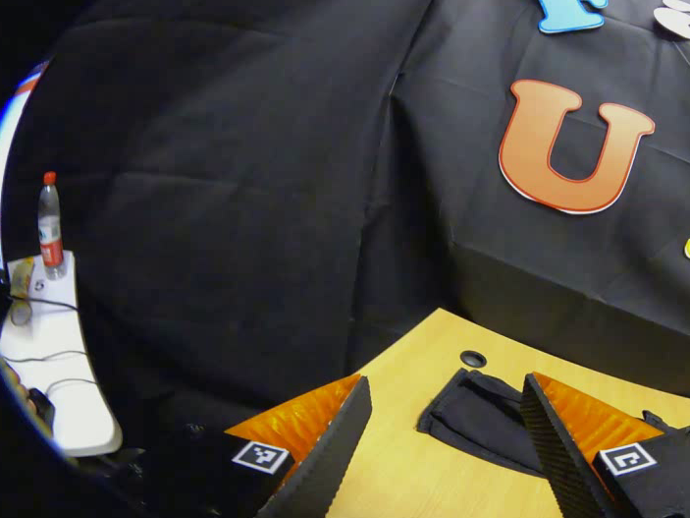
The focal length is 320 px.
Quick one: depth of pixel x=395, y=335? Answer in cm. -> 82.0
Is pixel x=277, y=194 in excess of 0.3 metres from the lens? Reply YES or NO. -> YES
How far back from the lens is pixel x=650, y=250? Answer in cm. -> 37.3
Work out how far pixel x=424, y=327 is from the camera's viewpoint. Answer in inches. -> 24.2
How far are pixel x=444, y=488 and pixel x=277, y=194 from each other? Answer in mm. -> 644
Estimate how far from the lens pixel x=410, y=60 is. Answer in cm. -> 61.5
